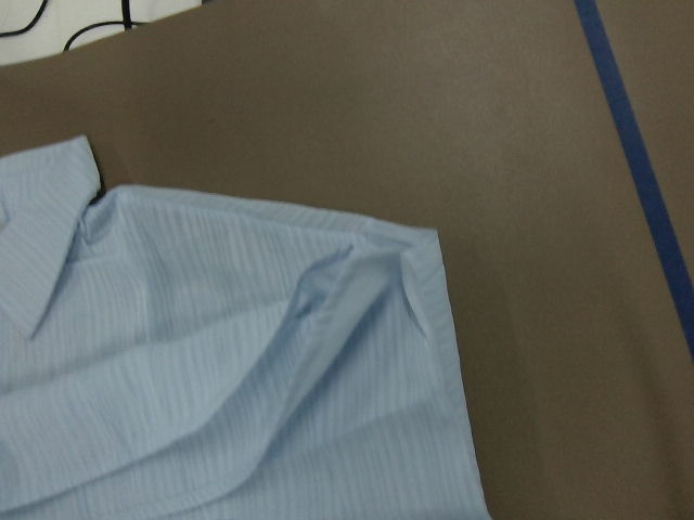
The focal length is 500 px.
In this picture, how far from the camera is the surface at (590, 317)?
23.6cm from the camera.
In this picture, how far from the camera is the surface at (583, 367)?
23.3cm from the camera.
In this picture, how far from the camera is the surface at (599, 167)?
24.8cm from the camera.
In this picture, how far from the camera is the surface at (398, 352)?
24.3cm from the camera.
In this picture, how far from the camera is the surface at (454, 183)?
26.0cm from the camera.
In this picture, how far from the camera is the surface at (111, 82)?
31.1cm from the camera.
